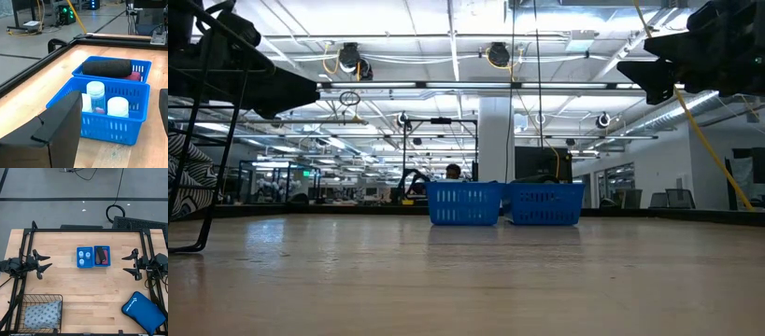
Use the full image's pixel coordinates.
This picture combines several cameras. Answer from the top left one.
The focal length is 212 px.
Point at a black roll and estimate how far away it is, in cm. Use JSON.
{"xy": [106, 67], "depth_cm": 44.4}
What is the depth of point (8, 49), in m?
3.41
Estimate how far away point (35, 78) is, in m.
0.56
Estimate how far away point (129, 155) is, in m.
0.31
